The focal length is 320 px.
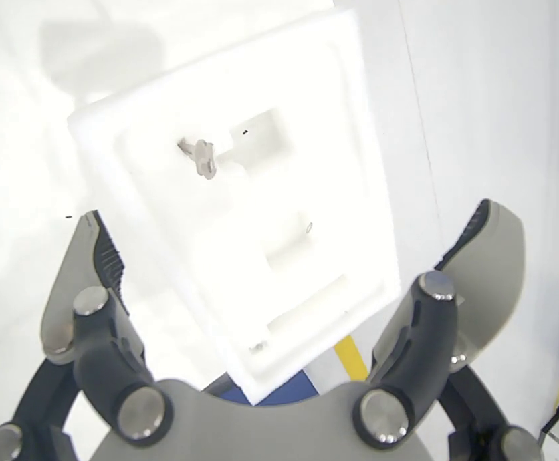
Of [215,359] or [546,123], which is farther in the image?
[546,123]

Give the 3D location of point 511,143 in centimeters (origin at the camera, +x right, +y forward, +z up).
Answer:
(111.4, 149.2, 41.2)

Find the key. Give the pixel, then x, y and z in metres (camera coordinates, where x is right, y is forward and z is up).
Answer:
(204, 157), at (-0.049, 0.194, 0.045)

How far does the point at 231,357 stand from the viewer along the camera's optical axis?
29.7 centimetres

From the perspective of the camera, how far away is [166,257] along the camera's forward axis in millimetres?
226

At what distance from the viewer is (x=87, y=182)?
0.709 ft

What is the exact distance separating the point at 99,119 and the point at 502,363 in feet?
10.177

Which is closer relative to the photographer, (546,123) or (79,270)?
(79,270)

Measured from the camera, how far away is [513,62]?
1.273 meters

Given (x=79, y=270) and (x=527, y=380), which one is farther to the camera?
(x=527, y=380)

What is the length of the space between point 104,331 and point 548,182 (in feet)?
7.780

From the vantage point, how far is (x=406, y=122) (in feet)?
3.708

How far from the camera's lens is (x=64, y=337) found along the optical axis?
83mm

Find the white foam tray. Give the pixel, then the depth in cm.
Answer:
[355, 137], 25.1 cm

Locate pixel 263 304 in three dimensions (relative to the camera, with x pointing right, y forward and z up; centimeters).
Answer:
(-1.8, 29.4, -6.6)

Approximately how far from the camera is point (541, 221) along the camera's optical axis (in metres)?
1.935

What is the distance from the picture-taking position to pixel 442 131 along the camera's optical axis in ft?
4.084

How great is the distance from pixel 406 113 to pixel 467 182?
1.843 ft

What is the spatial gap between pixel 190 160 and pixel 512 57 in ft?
5.384
